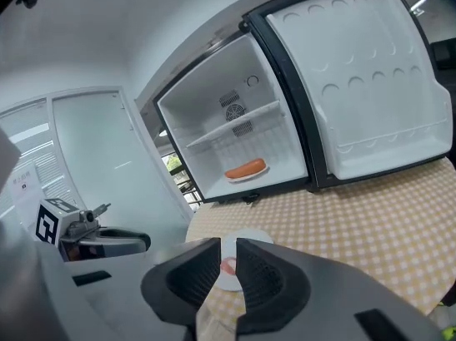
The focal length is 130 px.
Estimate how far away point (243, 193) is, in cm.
42.5
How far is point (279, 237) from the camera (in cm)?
24.6
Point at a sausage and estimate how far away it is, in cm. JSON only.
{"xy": [253, 167], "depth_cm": 45.1}
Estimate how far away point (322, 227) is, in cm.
20.9
